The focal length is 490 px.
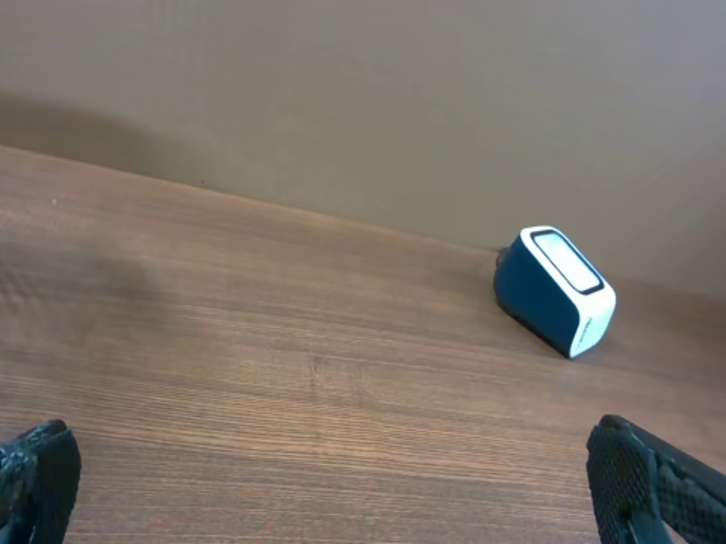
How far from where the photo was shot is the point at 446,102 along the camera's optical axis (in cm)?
58.0

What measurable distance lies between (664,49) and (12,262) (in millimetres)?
701

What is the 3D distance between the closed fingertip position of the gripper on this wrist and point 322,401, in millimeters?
257

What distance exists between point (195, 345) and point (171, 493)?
0.12 metres

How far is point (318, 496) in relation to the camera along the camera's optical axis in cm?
27.8

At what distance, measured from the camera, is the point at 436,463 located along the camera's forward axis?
1.080 feet

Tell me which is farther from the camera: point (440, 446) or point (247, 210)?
point (247, 210)

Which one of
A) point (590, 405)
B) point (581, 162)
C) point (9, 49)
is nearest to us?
point (590, 405)

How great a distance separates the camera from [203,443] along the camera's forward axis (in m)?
0.28

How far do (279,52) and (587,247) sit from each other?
0.50 meters

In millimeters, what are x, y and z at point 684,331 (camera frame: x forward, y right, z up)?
(660, 419, -78)

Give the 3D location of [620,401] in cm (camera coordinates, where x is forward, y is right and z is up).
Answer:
(46.7, 23.9, -12.0)

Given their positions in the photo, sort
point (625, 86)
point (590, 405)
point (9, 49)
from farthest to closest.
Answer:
1. point (625, 86)
2. point (9, 49)
3. point (590, 405)

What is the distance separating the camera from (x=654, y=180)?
67.3cm

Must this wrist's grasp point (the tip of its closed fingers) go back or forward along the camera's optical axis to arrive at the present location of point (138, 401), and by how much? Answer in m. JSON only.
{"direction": "forward", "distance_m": 0.198}

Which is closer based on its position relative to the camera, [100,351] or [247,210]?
[100,351]

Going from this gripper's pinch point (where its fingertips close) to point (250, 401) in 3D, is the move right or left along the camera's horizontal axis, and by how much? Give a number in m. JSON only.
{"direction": "left", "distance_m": 0.069}

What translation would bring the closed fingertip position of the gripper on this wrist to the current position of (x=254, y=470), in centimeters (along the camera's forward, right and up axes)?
(18.5, -5.6, -8.1)

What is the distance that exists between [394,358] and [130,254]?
24.7 cm

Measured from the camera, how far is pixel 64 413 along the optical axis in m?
0.27

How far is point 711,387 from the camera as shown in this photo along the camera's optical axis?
21.48 inches

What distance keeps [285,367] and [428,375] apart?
12.2 centimetres

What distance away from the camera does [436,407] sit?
1.239ft

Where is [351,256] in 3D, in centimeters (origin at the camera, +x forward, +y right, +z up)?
(55.1, -1.3, 1.8)

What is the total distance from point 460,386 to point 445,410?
1.53 inches

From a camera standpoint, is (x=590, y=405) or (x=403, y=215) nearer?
(x=590, y=405)

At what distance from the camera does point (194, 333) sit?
1.189 ft
